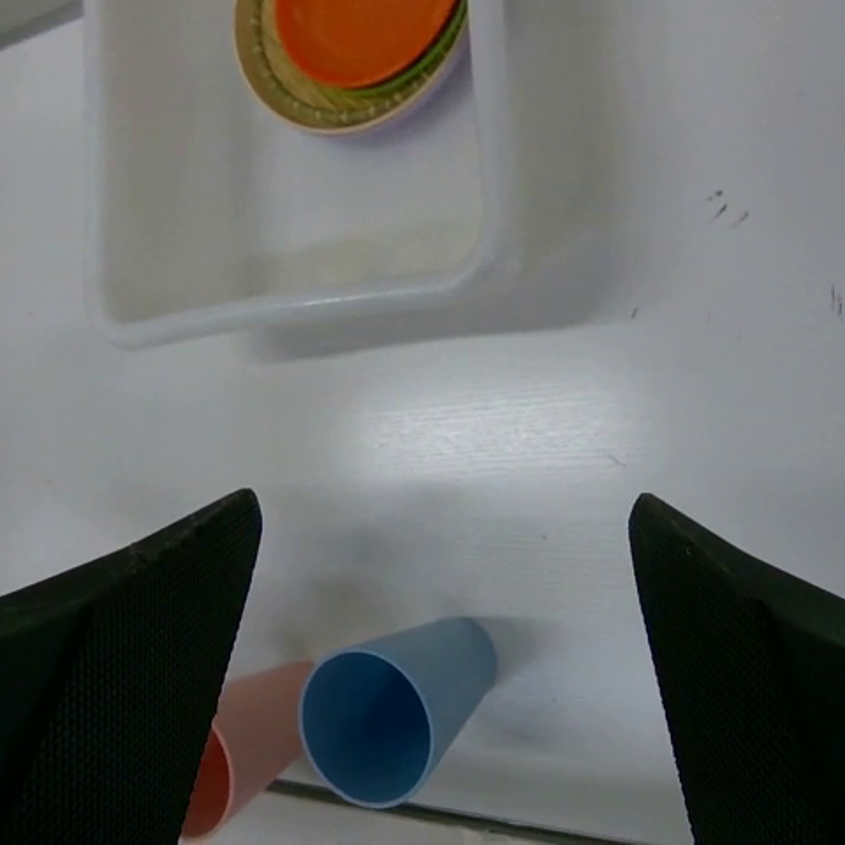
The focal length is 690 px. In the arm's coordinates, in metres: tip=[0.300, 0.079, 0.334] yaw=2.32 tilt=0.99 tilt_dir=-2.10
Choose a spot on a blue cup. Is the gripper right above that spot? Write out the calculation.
Blue cup: pixel (386, 705)
Spot straight below the gripper: (669, 473)
Offset right in the picture ≈ -0.173 m
Offset up in the picture ≈ -0.152 m
Picture right, in the arm's axes = (cos(yaw), sin(yaw)) = (cos(2.32), sin(2.32)) = (-0.681, 0.732)
Picture up, in the arm's axes = (-sin(yaw), cos(yaw)) = (-0.732, -0.681)
Move = offset right × picture right + offset up × picture up = -0.173 × (-0.681, 0.732) + (-0.152) × (-0.732, -0.681) = (0.229, -0.023) m
Goal = tip + move = (0.300, 0.079) + (0.229, -0.023) = (0.529, 0.056) m
Length of the move = √(0.229² + (-0.023)²) = 0.230 m
Lined up (within 0.02 m)? 0.230 ≥ 0.02, so no
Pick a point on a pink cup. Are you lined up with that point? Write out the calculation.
Pink cup: pixel (252, 747)
Spot straight below the gripper: (669, 473)
Offset right in the picture ≈ -0.243 m
Offset up in the picture ≈ -0.174 m
Picture right, in the arm's axes = (cos(yaw), sin(yaw)) = (cos(2.32), sin(2.32)) = (-0.681, 0.732)
Picture up, in the arm's axes = (-sin(yaw), cos(yaw)) = (-0.732, -0.681)
Move = offset right × picture right + offset up × picture up = -0.243 × (-0.681, 0.732) + (-0.174) × (-0.732, -0.681) = (0.293, -0.059) m
Goal = tip + move = (0.300, 0.079) + (0.293, -0.059) = (0.593, 0.020) m
Length of the move = √(0.293² + (-0.059)²) = 0.299 m
Lined up (within 0.02 m)? 0.299 ≥ 0.02, so no
